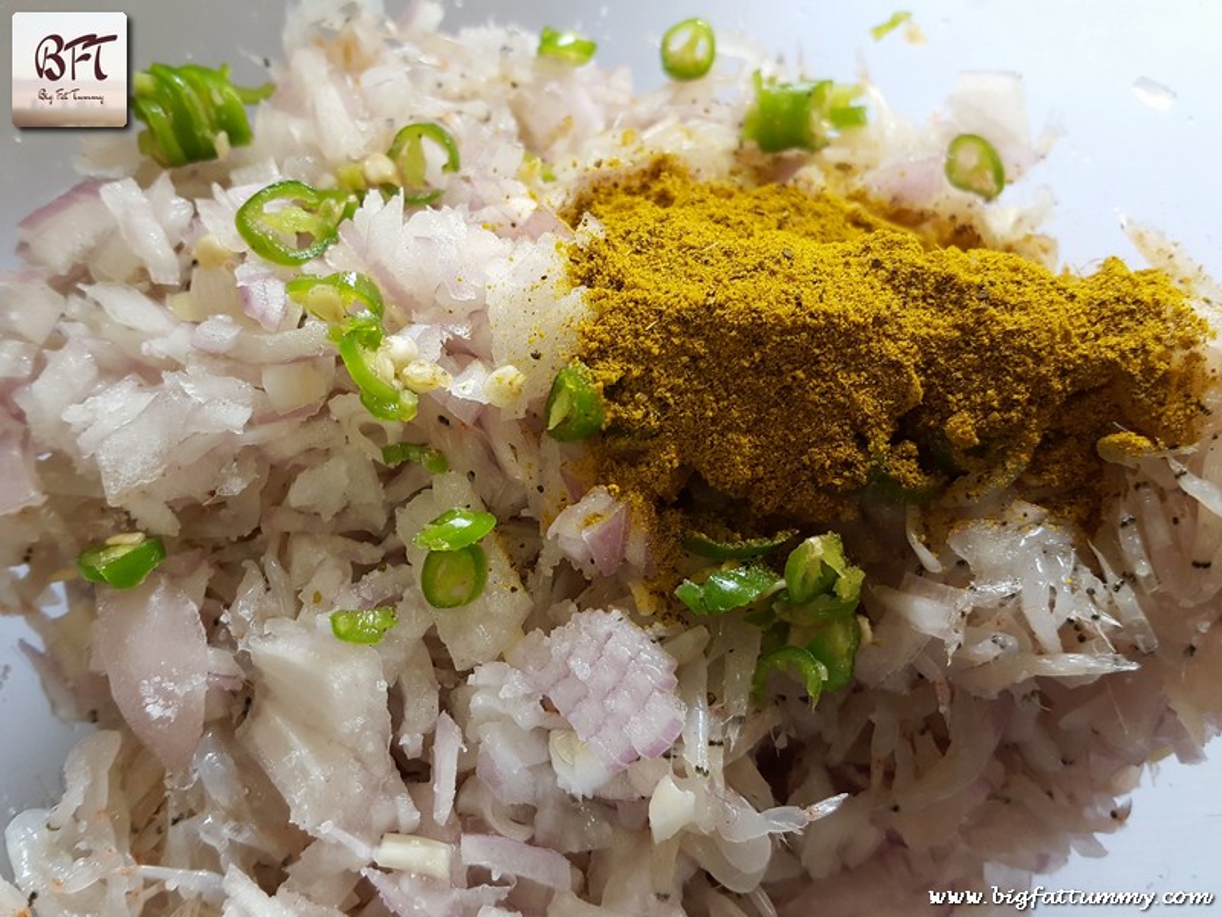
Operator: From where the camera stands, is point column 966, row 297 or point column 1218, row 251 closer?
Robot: Point column 966, row 297
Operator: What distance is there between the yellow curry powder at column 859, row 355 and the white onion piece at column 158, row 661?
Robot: Roughly 8.2 cm
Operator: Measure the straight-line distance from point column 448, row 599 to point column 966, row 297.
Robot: Roughly 6.3 cm
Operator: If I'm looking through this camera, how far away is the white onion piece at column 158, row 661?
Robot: Roughly 15.1 cm
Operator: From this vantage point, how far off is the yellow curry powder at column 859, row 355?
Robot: Roughly 14.3 cm
